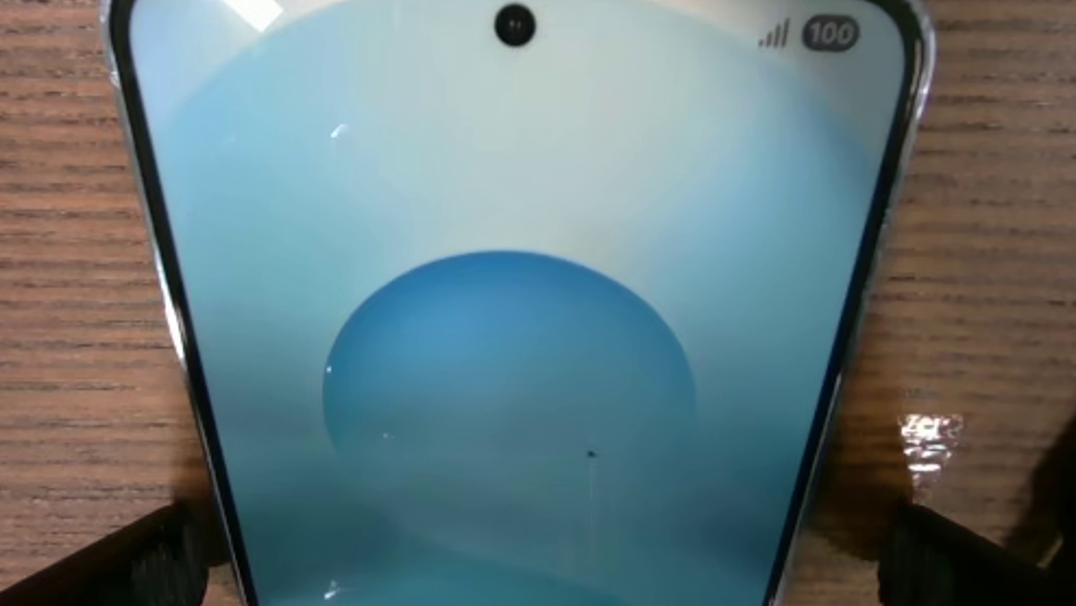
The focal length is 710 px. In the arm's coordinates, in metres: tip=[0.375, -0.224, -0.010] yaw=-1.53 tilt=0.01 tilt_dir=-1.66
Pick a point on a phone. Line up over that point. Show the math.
Phone: pixel (517, 168)
Spot straight below the gripper: (543, 542)
Error right in the image ≈ -0.003 m
Error up in the image ≈ 0.052 m
Image right, in the arm's axes = (cos(yaw), sin(yaw)) = (cos(-1.53), sin(-1.53)) = (0.041, -0.999)
Image up, in the arm's axes = (-sin(yaw), cos(yaw)) = (0.999, 0.041)
Move = error right × image right + error up × image up = -0.003 × (0.041, -0.999) + 0.052 × (0.999, 0.041) = (0.052, 0.005) m
Target = tip + move = (0.375, -0.224) + (0.052, 0.005) = (0.427, -0.219) m
Distance to move = √(0.052² + 0.005²) = 0.052 m
Already lined up (within 0.02 m)? 0.052 ≥ 0.02, so no
